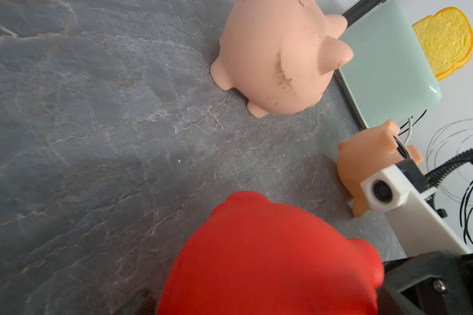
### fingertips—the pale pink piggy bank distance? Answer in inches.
Roughly 6.5 inches

